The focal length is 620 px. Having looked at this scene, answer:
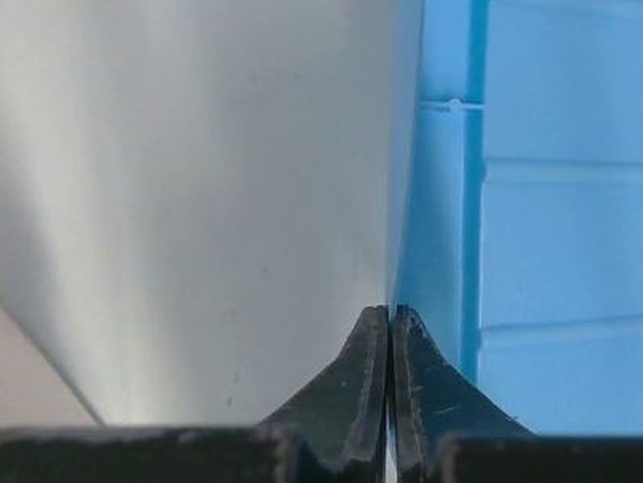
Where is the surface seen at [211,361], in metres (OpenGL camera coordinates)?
(-0.049, -0.055, -0.289)

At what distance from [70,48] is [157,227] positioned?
3.69 inches

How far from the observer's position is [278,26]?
0.285m

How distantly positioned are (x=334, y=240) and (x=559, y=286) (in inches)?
4.98

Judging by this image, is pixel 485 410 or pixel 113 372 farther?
pixel 113 372

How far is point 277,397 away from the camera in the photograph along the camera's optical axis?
0.930ft

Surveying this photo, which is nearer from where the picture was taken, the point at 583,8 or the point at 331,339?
the point at 583,8

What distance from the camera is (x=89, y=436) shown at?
3.7cm

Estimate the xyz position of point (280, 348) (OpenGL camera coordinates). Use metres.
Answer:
(-0.018, -0.048, -0.283)

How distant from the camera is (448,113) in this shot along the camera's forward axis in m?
0.160

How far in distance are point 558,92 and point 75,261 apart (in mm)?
230

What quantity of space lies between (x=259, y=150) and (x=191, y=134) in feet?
0.107

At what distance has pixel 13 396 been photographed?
0.303 metres

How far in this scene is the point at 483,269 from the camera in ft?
0.534

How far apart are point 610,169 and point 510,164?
0.034 metres

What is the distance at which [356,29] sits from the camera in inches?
10.94

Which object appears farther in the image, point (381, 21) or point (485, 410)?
point (381, 21)

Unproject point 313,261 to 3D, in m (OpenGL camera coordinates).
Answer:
(-0.003, -0.009, -0.281)

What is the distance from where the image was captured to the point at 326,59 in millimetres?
280

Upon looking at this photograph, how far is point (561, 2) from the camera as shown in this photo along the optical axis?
170 millimetres

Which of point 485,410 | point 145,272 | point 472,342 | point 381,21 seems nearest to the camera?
point 485,410

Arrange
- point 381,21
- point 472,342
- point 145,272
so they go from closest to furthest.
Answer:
point 472,342
point 381,21
point 145,272

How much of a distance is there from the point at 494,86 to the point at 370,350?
90 mm
